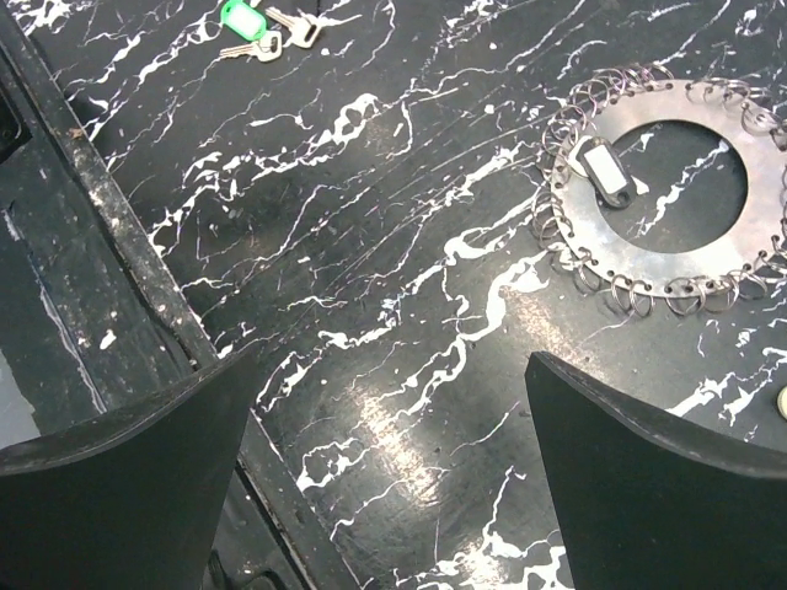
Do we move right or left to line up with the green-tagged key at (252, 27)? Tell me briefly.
To center on the green-tagged key at (252, 27), the arm must translate left.
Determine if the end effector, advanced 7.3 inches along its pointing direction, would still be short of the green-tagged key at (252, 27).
Yes
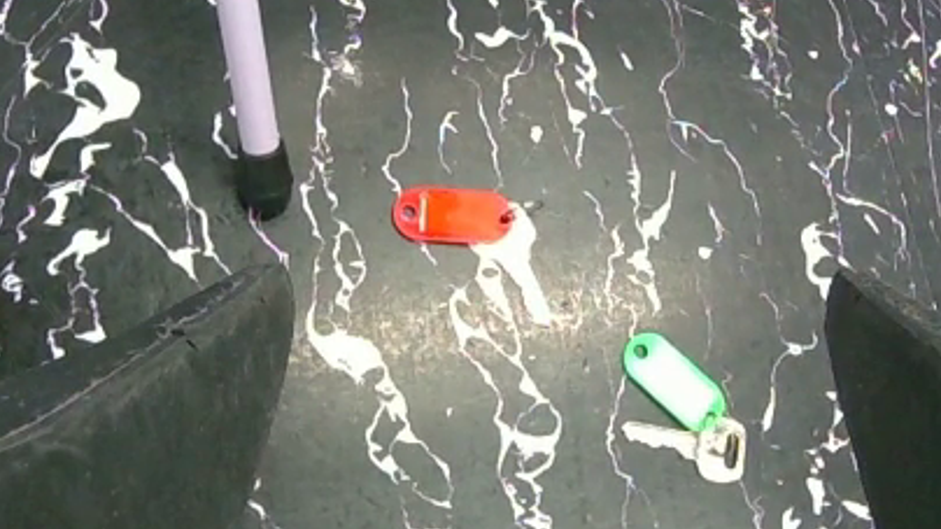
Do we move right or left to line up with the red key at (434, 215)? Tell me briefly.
To center on the red key at (434, 215), the arm must translate left.
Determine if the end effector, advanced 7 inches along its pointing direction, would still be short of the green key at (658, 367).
No
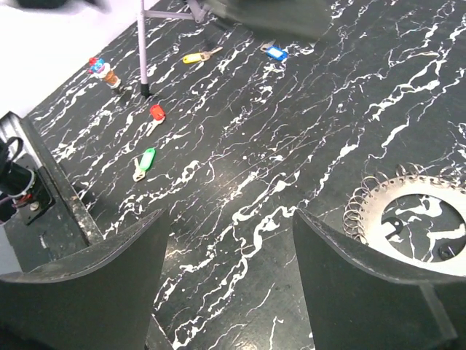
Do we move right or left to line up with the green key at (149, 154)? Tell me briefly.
To center on the green key at (149, 154), the arm must translate left.
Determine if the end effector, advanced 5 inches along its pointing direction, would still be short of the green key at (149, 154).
Yes
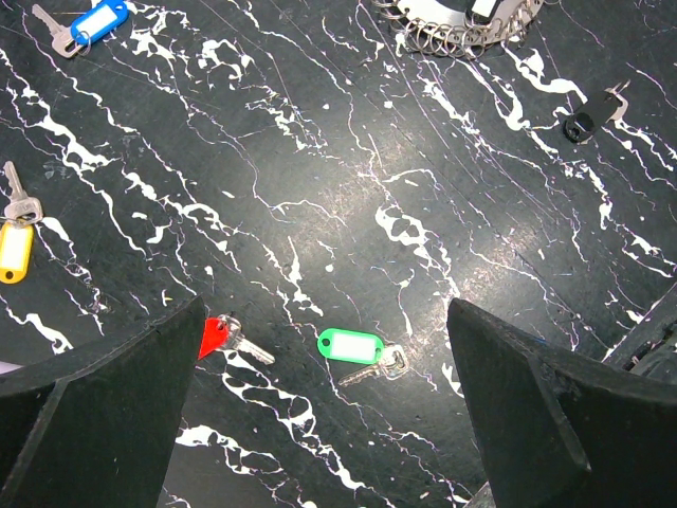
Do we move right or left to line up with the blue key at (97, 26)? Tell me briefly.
To center on the blue key at (97, 26), the arm must translate left.
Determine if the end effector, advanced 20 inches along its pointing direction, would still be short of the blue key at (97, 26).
No
